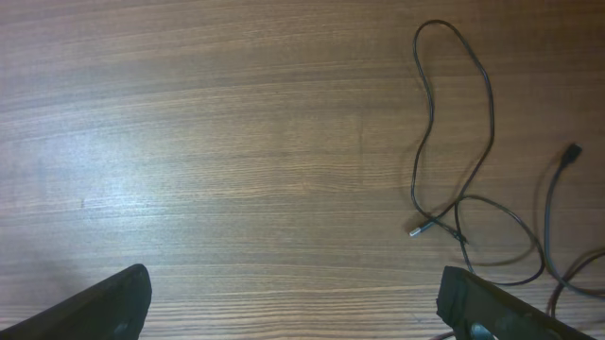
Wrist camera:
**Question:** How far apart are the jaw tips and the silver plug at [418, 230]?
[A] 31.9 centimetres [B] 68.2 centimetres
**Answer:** A

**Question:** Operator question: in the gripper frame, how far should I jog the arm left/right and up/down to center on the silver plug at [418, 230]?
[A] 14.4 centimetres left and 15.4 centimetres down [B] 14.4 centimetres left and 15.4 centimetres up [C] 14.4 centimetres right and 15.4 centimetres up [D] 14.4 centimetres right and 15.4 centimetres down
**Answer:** D

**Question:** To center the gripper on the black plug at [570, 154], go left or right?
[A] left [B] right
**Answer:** B

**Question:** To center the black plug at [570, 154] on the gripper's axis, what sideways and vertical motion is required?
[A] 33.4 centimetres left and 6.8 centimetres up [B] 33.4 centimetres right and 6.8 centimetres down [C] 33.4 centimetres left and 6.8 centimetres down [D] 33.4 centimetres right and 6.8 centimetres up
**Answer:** B

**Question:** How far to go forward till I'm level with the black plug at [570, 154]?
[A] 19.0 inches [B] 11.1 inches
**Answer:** B

